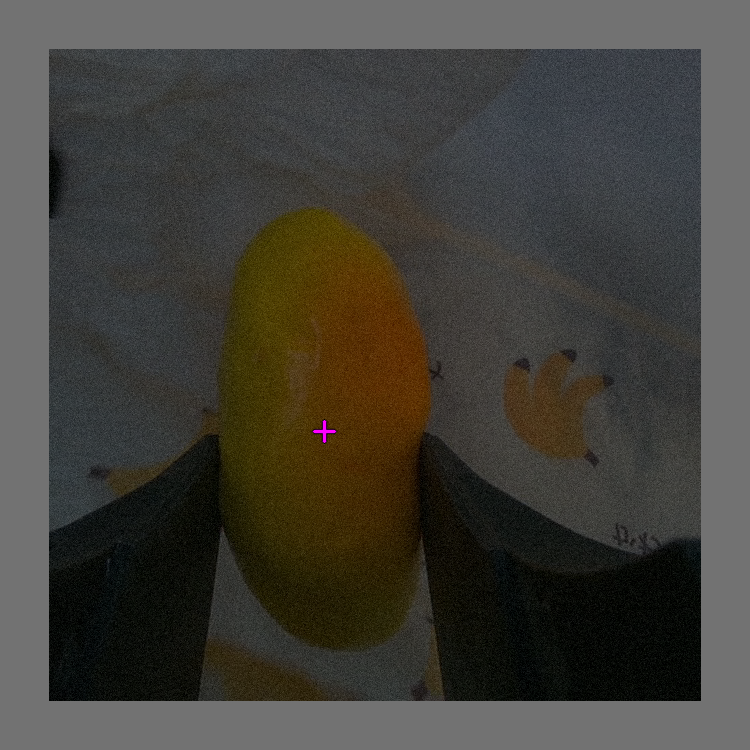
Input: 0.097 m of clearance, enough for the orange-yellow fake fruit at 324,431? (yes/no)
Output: Yes.
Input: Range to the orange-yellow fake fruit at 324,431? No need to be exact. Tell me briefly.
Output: 0.12 m from the camera.
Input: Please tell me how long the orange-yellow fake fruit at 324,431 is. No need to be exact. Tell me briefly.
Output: Probably 0.11 m.
